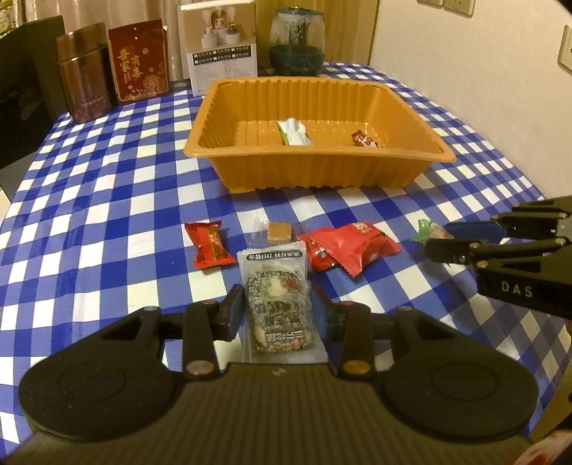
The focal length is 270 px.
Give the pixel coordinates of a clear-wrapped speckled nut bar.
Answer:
(277, 304)

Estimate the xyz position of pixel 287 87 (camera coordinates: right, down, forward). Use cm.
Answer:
(1.2, -20.2, 35.4)

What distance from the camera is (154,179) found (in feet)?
0.936

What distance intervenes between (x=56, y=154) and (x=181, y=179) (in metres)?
0.279

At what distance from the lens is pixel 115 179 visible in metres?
0.283

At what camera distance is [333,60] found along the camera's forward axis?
2.091ft

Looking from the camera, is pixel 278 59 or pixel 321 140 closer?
pixel 321 140

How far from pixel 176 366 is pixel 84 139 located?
411 mm

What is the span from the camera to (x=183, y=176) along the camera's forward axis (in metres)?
0.290

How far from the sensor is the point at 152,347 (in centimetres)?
6.8

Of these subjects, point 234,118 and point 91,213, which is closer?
point 91,213

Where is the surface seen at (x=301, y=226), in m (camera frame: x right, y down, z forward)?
(0.021, 0.001, 0.249)

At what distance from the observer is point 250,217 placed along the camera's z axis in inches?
10.01

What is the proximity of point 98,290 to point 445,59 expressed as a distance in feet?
2.418

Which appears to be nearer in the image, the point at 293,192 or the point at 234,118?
the point at 293,192

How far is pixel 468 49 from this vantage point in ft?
1.189

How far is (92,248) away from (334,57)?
0.733m

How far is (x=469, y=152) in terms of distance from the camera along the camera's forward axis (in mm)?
373
